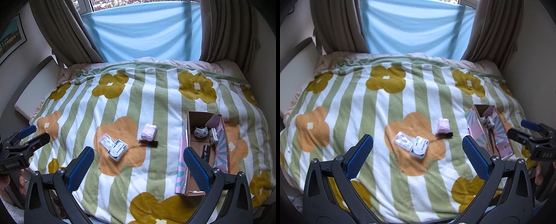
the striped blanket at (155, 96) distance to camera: 53.3 centimeters
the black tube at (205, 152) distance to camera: 35.0 centimeters
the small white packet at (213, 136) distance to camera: 35.9 centimeters
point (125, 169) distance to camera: 38.5 centimeters
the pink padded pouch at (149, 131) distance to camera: 44.1 centimeters
